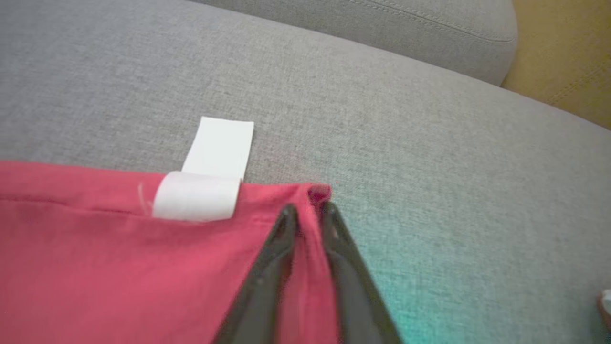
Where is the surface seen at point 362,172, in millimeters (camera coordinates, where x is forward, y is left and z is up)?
(117, -28, 9)

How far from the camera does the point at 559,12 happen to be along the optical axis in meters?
0.278

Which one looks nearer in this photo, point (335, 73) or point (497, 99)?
point (335, 73)

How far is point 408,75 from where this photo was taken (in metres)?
0.170

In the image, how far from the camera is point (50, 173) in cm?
8.4

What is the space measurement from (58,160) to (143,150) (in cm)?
3.3

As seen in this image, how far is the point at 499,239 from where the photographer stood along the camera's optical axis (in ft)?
0.382

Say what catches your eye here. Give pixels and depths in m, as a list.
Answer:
- white label (210, 167): 0.103 m

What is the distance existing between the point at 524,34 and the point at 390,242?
43.4 centimetres

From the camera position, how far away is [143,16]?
143mm

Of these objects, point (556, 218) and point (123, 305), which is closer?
point (123, 305)

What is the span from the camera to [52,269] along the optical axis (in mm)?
74

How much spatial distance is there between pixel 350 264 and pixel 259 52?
13.8 centimetres

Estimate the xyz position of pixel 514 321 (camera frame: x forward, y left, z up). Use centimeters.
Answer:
(10.1, -9.4, -5.8)

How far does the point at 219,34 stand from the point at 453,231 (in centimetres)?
17.7

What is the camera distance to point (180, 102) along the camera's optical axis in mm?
115

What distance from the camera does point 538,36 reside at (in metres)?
0.304

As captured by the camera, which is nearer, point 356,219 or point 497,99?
point 356,219
